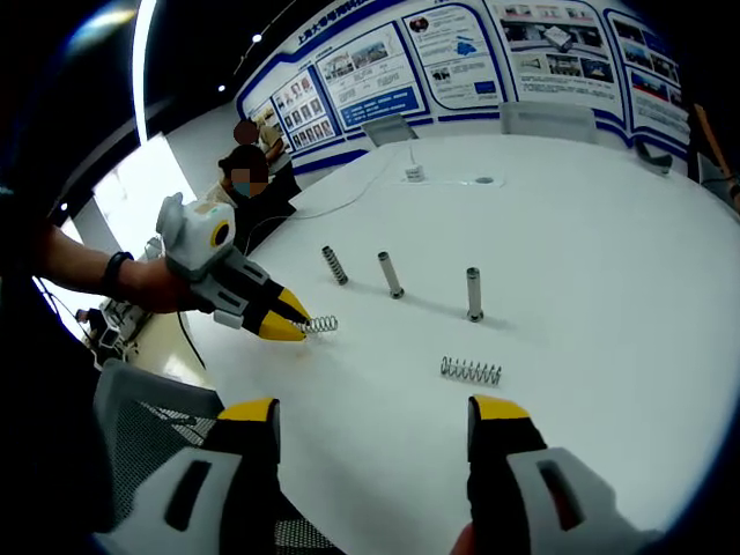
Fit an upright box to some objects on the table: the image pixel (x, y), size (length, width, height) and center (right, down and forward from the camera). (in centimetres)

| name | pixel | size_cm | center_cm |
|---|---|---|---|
| metal pin | [475, 313] | [1.2, 1.0, 5.6] | [9.4, 1.7, 20.4] |

